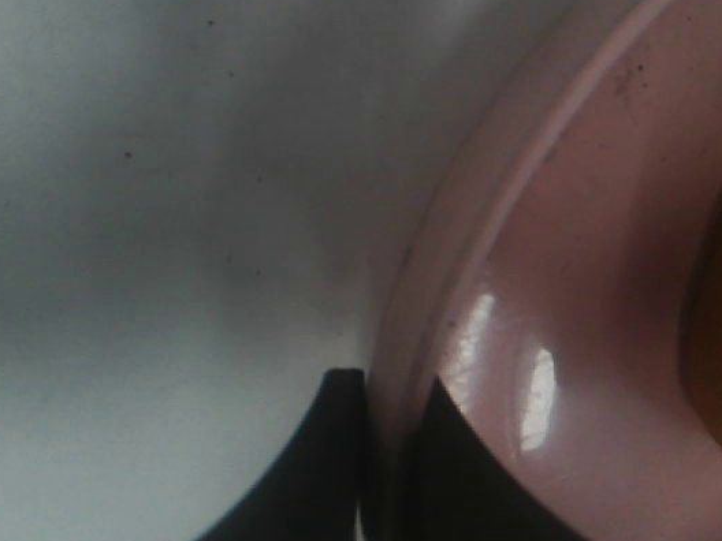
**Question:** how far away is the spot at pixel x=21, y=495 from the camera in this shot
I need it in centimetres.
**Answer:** 13.6 cm

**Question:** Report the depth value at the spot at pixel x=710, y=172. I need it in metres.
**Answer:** 0.124 m

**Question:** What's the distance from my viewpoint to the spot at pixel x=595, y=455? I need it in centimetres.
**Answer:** 13.9 cm

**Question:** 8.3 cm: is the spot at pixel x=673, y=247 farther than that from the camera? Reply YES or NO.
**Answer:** YES

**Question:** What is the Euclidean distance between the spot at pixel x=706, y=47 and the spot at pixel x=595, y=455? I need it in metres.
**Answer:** 0.080 m

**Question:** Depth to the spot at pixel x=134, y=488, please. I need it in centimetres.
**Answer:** 14.6 cm

